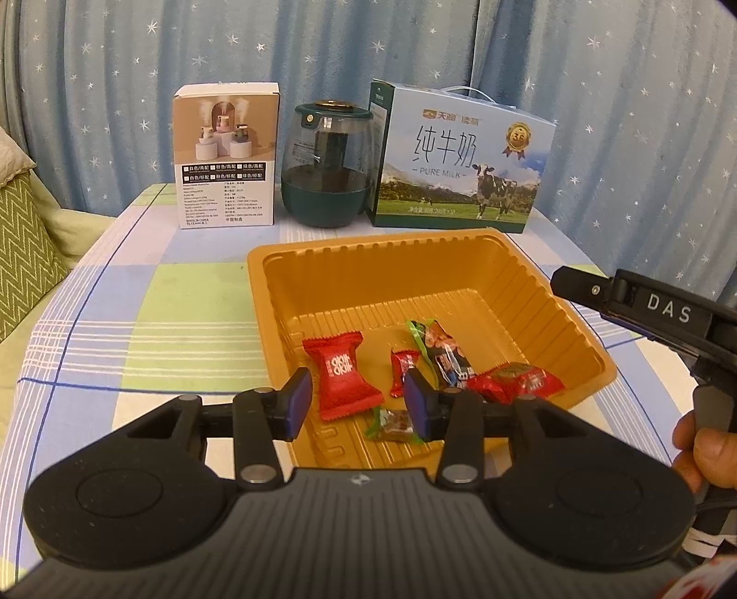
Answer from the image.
Which of the orange plastic tray seen at (461, 277) or the starred blue curtain seen at (323, 46) is the shorter distance from the camera?
The orange plastic tray.

Which of the milk carton seen at (461, 161) or the spot at pixel (134, 107) is the shorter distance from the camera?
The milk carton seen at (461, 161).

Which of the checked worktop seen at (138, 295) or the dark green jar seen at (330, 178) is the shorter distance from the camera?
The checked worktop.

Which of the spot at pixel (201, 392) or the spot at pixel (201, 254) is the shorter distance from the camera?
The spot at pixel (201, 392).

Which of the spot at pixel (326, 430) or the humidifier box seen at (227, 157) is the shorter distance from the camera?
The spot at pixel (326, 430).

Which of the spot at pixel (495, 249) or the spot at pixel (461, 74) is the shorter distance from the camera?
The spot at pixel (495, 249).

